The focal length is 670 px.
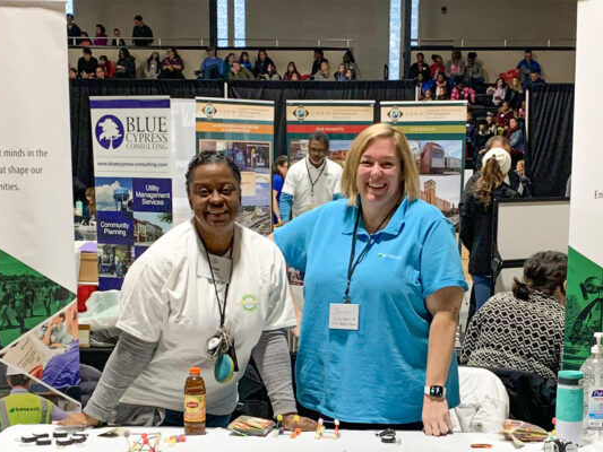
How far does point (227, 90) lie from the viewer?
8669mm

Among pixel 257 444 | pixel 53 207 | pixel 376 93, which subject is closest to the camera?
pixel 257 444

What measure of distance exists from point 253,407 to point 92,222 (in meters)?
4.30

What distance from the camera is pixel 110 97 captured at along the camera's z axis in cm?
490

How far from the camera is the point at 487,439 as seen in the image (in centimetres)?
178

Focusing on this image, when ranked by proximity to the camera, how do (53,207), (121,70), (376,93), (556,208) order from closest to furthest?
(53,207) → (556,208) → (376,93) → (121,70)

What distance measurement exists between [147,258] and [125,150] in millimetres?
3308

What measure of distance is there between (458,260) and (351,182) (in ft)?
1.24

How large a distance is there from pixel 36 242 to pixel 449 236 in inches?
49.0

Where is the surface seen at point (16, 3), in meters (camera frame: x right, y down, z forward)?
(-0.84, -0.66, 2.00)

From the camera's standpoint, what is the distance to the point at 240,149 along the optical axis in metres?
5.84

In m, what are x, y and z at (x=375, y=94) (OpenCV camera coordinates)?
(0.94, -1.68, 8.55)

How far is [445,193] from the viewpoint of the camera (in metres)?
6.39

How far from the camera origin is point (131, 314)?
1.74 m

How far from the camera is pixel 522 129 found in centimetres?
1063

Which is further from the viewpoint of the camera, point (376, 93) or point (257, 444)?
point (376, 93)

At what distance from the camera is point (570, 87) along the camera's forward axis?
9134 mm

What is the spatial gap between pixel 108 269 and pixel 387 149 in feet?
11.9

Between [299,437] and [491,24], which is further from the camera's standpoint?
[491,24]

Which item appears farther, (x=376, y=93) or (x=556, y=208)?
(x=376, y=93)

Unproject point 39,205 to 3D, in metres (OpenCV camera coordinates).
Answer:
(-0.80, -0.06, 2.06)

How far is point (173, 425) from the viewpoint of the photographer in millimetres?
1916

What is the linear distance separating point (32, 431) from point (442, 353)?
1146 millimetres
